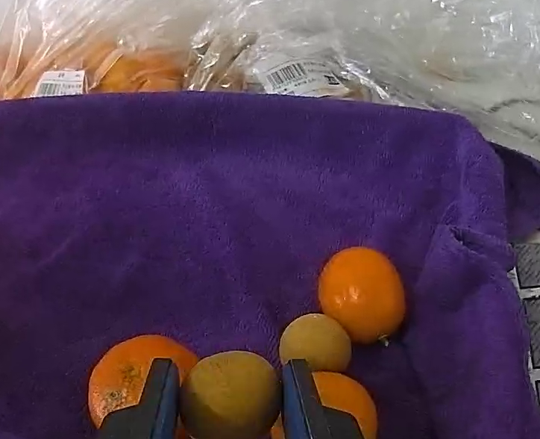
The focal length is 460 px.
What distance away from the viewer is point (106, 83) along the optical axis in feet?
0.963

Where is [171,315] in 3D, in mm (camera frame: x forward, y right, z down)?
(180, -39, 39)

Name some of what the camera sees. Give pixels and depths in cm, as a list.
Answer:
- orange (361, 295): 15.3 cm
- smaller yellow-green fruit (315, 342): 14.6 cm

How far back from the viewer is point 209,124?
9.93 inches

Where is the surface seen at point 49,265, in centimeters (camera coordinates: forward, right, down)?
(20.5, -10.7, 2.1)

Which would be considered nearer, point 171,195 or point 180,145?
point 171,195

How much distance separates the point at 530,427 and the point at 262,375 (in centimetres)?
8.5

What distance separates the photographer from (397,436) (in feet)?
0.451

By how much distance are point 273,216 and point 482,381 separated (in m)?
0.124

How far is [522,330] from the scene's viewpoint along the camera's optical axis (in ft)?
0.436

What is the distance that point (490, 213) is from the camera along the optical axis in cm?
17.1

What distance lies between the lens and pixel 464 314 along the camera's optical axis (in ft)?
0.492

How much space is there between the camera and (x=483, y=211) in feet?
0.562

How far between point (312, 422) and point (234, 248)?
123 mm

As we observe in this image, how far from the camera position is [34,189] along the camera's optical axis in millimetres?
254

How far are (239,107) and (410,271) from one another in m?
0.127

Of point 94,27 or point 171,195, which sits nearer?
point 171,195

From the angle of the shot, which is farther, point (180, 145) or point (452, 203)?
point (180, 145)
